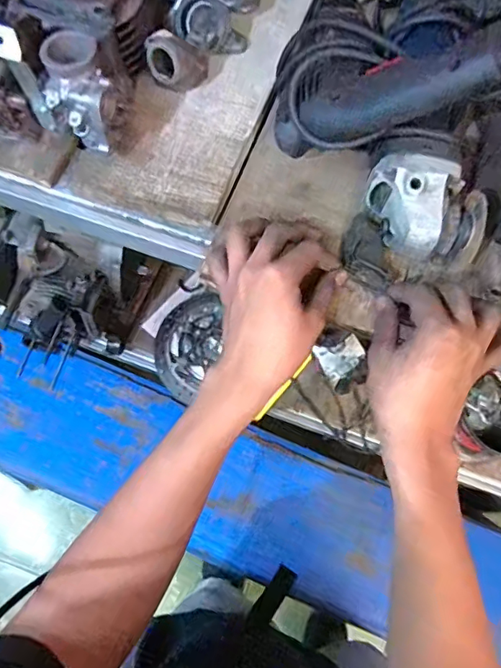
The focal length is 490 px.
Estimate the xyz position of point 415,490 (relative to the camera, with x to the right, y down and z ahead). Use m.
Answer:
(0.121, 0.115, 0.357)

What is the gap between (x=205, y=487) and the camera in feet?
1.291

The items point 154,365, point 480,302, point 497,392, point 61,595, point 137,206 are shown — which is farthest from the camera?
point 154,365

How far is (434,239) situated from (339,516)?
0.666m

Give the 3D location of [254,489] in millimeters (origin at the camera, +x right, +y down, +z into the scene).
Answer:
(9, 307, 963)

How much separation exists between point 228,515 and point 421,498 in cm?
65.8

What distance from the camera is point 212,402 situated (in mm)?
386

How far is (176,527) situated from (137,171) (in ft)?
1.062

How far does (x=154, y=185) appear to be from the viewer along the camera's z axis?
468mm

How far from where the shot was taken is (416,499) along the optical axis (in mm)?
356

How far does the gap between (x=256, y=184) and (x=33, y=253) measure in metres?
0.538

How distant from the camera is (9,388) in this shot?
3.220 feet

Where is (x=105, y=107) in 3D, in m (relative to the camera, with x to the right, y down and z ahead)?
(-0.121, -0.189, 0.416)

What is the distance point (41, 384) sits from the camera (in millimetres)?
992

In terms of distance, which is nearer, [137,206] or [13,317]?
[137,206]

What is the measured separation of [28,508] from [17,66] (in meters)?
1.335

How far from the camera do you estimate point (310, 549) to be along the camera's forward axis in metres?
0.908

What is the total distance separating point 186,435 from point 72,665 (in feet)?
0.571

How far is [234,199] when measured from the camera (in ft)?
1.544

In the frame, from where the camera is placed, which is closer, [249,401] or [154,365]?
[249,401]

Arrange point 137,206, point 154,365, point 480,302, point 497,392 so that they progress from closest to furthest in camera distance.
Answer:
point 480,302, point 137,206, point 497,392, point 154,365

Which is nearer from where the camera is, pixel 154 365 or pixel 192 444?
pixel 192 444

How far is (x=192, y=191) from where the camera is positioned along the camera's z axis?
1.512 ft
